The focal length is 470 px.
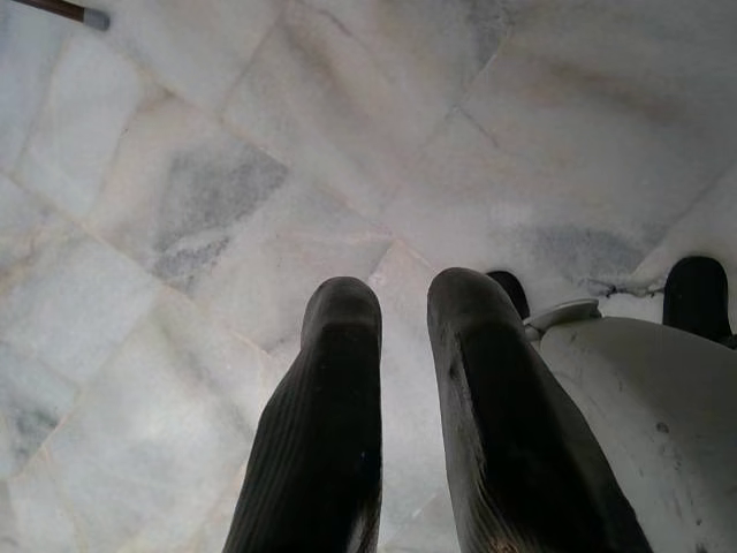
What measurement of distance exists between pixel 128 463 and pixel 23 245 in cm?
39.3

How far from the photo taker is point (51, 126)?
75.2 centimetres

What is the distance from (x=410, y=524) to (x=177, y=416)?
391 mm

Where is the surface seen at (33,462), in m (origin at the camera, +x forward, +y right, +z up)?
(0.808, -0.566, -0.317)

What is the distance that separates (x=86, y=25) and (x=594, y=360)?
0.86m

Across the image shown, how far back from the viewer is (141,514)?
2.541ft

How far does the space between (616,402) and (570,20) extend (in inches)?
23.82

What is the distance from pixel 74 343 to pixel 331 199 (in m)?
0.49

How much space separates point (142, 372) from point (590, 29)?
2.649 ft

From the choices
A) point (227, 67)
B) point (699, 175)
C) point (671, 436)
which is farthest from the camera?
point (227, 67)

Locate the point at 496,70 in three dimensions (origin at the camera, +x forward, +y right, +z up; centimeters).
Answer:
(62.6, 16.8, 26.9)

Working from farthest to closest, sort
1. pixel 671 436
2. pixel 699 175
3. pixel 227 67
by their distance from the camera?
pixel 227 67
pixel 699 175
pixel 671 436

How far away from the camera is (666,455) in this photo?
0.449 ft

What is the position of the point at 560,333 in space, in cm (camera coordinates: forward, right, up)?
(20.3, 8.1, -2.5)

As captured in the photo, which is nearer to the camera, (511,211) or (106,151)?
(511,211)

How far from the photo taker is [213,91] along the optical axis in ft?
2.29

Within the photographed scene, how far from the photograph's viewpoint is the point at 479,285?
0.09 metres

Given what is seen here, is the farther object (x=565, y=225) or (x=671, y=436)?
(x=565, y=225)

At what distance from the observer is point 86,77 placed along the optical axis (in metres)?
0.73

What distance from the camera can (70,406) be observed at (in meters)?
0.79

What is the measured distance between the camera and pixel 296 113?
2.220 feet

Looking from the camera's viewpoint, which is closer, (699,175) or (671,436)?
(671,436)

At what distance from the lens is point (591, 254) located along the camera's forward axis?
61.9cm
